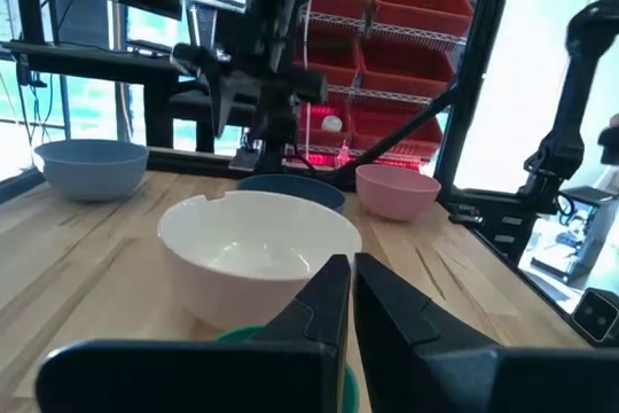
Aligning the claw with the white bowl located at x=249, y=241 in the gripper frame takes 0.081m left and 0.117m down.
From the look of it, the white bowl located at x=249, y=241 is 0.410m from the camera.
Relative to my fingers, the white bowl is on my left.
